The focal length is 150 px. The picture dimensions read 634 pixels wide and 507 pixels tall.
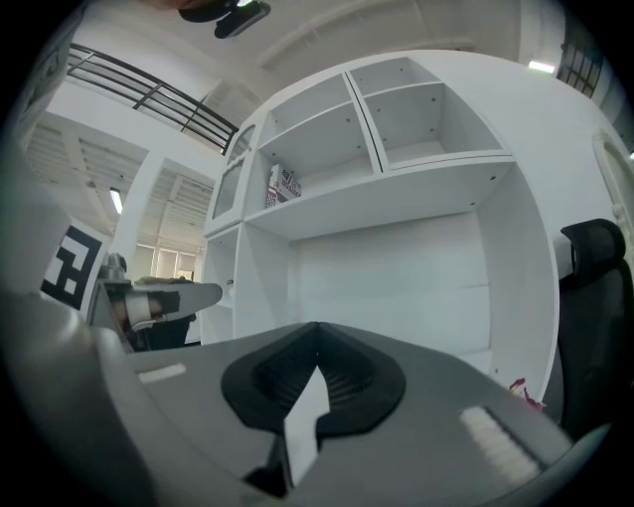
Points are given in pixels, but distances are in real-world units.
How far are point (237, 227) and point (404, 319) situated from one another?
1.990 feet

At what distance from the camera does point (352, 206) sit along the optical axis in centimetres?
35.7

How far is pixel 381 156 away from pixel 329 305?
503 mm

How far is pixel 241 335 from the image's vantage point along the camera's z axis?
37.7 cm

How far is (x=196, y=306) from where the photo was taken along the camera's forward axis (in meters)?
0.129

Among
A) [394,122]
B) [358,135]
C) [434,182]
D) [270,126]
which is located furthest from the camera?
[270,126]

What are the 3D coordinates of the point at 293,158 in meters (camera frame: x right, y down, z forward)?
(-0.098, -0.396, 0.560)

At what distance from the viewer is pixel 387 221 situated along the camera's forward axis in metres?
0.444

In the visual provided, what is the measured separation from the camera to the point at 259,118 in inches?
22.30

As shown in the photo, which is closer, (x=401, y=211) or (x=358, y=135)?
(x=401, y=211)

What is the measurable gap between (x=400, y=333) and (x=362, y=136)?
689mm

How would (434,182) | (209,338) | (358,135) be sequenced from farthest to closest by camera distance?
(209,338)
(358,135)
(434,182)

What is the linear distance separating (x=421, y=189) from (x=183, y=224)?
4336 mm

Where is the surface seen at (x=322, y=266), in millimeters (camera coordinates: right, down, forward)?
(22, 54, 599)

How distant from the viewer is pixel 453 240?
1.198ft

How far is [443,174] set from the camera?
0.704 ft

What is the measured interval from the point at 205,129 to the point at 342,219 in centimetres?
277.1

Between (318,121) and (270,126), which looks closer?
(318,121)

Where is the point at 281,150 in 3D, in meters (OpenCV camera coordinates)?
(-0.141, -0.408, 0.518)

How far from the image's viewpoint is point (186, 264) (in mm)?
3595

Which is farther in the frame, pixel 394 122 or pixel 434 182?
pixel 394 122

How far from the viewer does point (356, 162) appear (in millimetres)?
554

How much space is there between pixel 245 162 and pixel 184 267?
475.8cm
